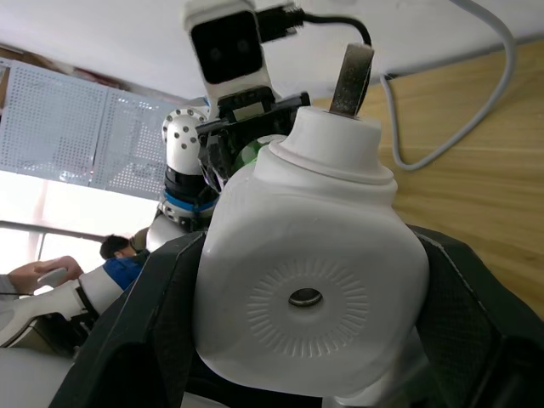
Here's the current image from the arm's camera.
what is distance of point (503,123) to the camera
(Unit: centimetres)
About 31.0 cm

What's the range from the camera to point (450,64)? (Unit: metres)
About 0.404 m

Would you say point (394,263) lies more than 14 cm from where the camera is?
Nope

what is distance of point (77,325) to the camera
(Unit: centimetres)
About 32.2 cm

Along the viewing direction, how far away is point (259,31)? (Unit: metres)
About 0.213 m

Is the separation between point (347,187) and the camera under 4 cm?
Nope

